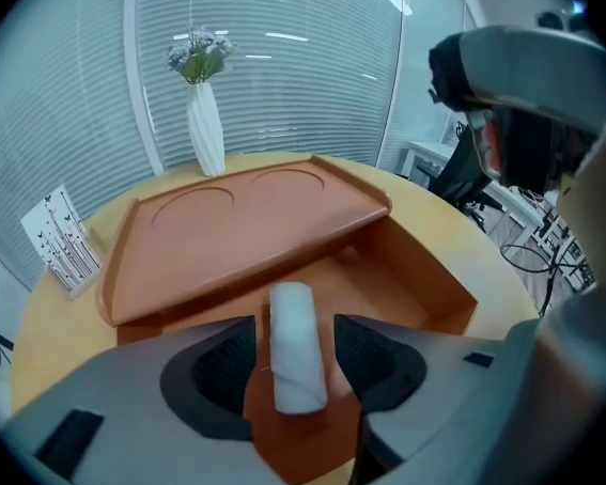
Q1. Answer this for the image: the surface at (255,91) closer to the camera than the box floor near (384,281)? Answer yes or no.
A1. no

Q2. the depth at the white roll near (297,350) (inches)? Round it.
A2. roughly 4in

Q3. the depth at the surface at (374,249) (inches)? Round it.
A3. roughly 7in

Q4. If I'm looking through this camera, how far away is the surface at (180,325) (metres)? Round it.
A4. roughly 0.11m

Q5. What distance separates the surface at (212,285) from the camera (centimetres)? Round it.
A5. roughly 9cm

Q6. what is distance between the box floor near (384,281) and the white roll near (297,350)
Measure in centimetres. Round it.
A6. roughly 12cm

